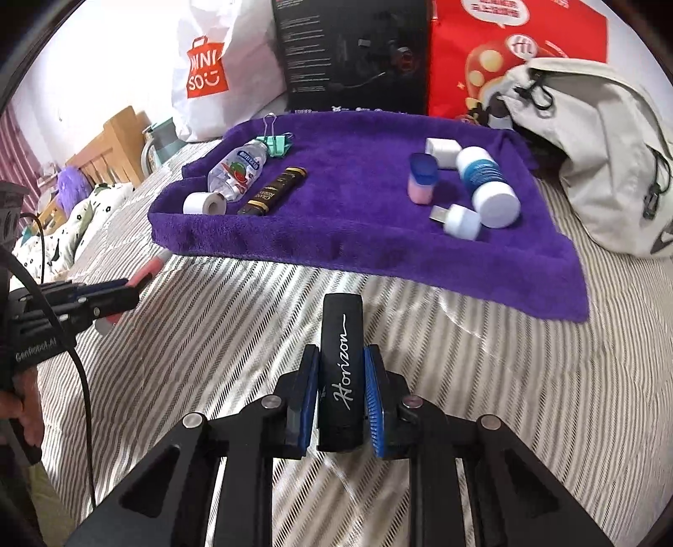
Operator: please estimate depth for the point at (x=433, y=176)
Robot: 17.0 centimetres
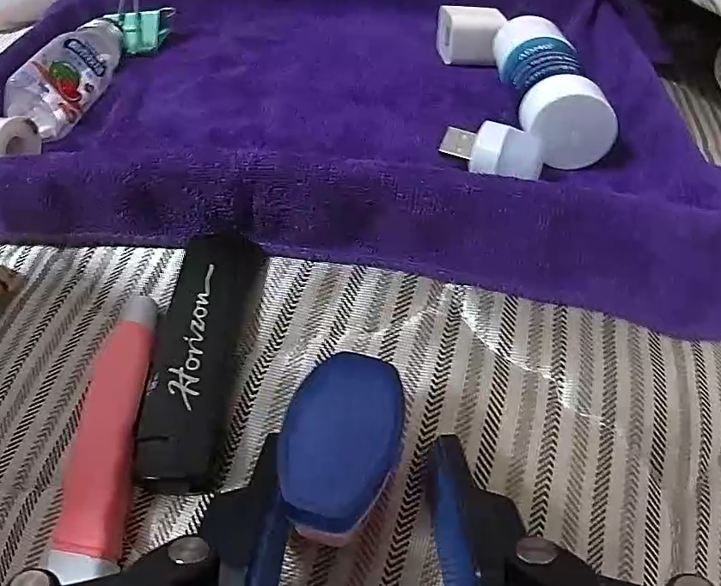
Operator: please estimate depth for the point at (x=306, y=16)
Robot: 28.3 centimetres
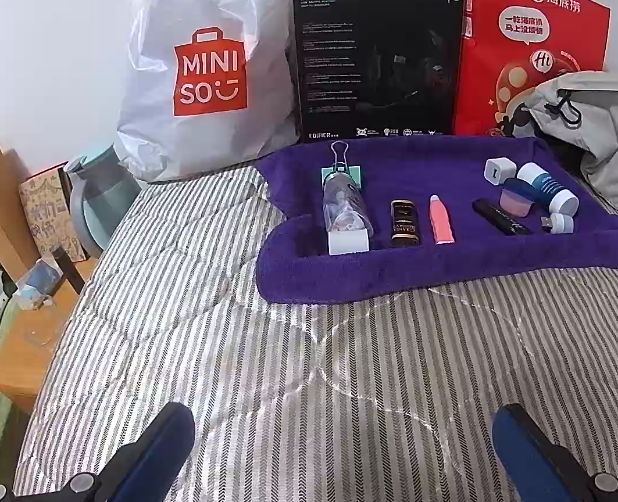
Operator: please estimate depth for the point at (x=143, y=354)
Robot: 25.4 centimetres
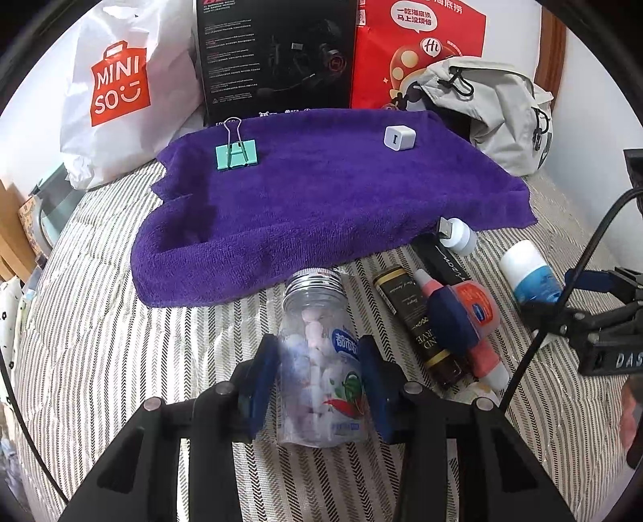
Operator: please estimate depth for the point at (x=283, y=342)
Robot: 10.4 centimetres
